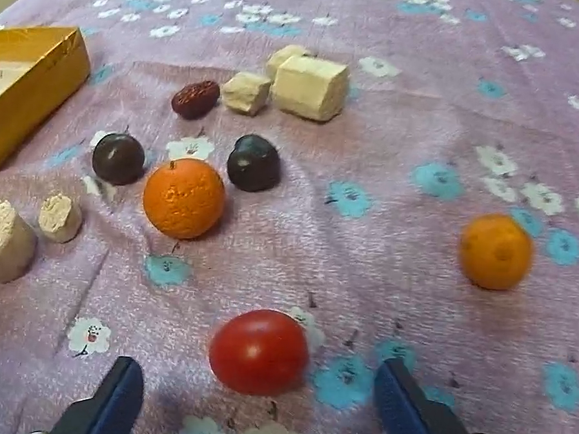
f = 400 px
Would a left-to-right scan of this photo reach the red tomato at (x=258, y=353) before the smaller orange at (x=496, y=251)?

Yes

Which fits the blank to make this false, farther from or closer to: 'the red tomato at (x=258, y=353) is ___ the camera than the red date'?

Farther from

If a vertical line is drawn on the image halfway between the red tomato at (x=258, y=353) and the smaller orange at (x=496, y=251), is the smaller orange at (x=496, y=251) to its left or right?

Right

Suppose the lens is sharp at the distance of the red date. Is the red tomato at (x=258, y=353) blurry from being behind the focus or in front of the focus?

In front of the focus

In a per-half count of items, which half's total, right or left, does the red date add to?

Left

